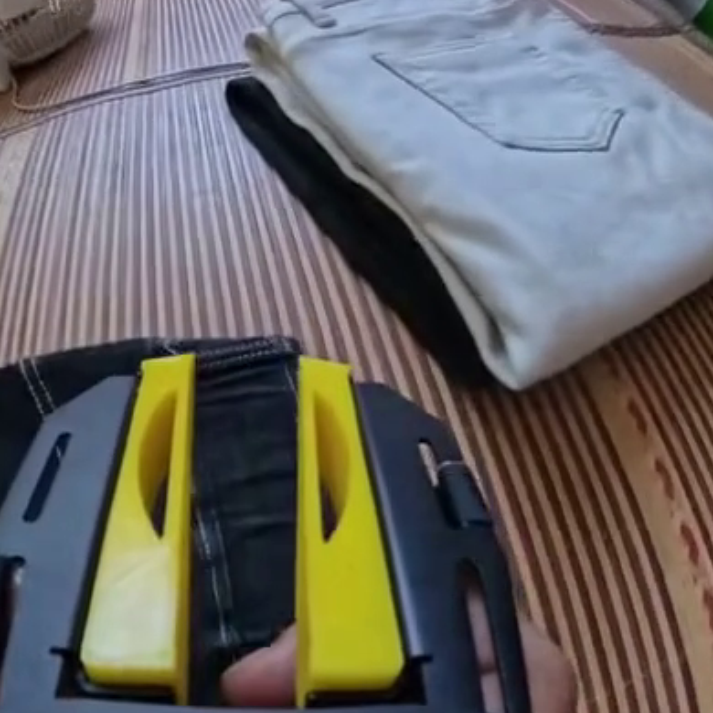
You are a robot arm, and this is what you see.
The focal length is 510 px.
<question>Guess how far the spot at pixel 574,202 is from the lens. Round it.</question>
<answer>About 37 cm.</answer>
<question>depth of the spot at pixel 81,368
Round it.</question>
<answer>About 35 cm.</answer>
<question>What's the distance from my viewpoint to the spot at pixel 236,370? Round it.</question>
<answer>About 34 cm.</answer>
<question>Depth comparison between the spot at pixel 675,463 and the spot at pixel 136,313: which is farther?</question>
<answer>The spot at pixel 136,313.</answer>
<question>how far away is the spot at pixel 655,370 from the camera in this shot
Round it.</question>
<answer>About 42 cm.</answer>
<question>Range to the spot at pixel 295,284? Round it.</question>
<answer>About 46 cm.</answer>
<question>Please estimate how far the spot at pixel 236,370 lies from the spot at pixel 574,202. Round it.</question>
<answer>About 28 cm.</answer>
